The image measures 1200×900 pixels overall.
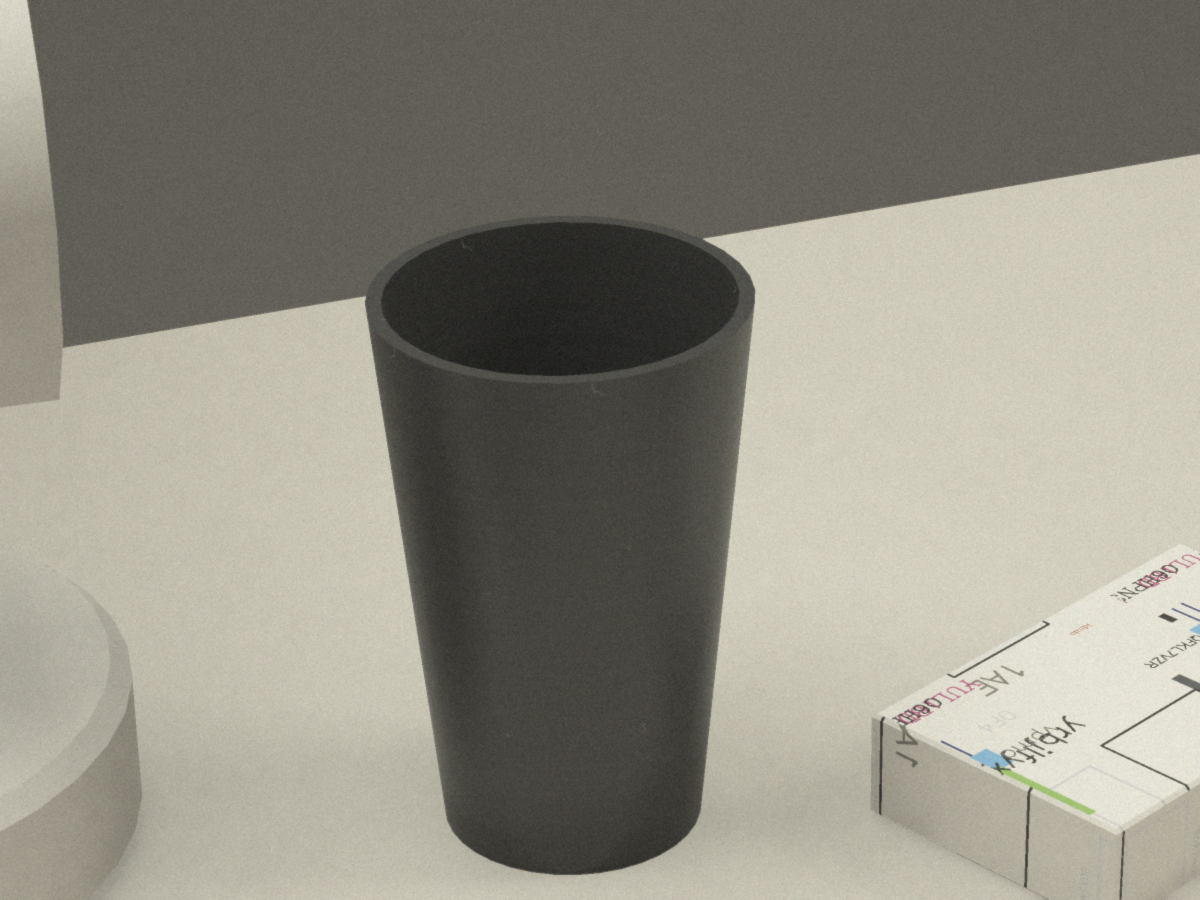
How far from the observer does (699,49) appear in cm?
361.7

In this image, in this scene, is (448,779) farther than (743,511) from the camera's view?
No

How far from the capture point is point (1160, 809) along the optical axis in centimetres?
77.1

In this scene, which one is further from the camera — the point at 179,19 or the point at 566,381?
the point at 179,19

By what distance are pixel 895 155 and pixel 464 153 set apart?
1.177 ft

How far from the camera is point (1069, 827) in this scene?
77.1 centimetres

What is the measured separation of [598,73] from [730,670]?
273.5 cm

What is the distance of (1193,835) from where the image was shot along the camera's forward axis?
0.783 meters

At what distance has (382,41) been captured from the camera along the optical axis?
11.968 feet

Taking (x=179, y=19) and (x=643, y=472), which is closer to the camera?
(x=643, y=472)

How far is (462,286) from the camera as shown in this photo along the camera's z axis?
793 millimetres

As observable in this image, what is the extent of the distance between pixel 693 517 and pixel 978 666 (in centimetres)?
8.6

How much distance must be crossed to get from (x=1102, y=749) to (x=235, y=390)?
27.8cm

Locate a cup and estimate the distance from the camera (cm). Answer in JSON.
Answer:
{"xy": [566, 521], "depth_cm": 74.9}

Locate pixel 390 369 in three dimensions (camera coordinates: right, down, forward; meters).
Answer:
(-0.038, -0.015, 0.753)

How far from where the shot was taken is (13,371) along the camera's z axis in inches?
28.87

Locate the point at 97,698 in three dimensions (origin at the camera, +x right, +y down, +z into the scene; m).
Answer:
(-0.097, 0.048, 0.789)

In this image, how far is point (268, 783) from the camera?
82.6 cm
